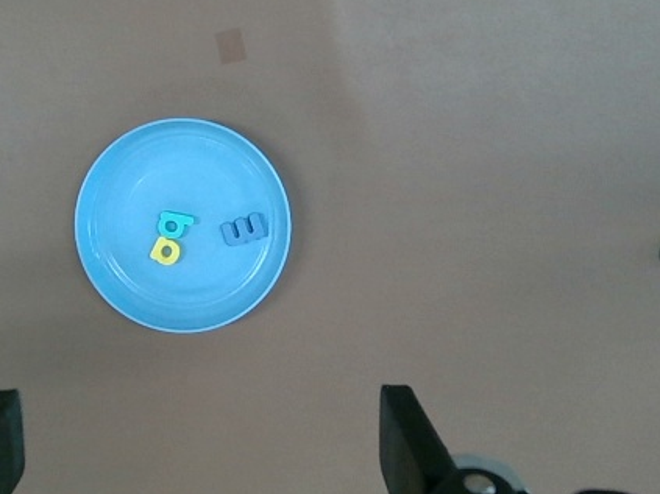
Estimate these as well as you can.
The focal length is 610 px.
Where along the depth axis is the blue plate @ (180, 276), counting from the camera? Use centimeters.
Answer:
The blue plate @ (180, 276) sits about 57.3 cm away.
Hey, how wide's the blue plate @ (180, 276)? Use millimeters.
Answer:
Something like 197 mm.
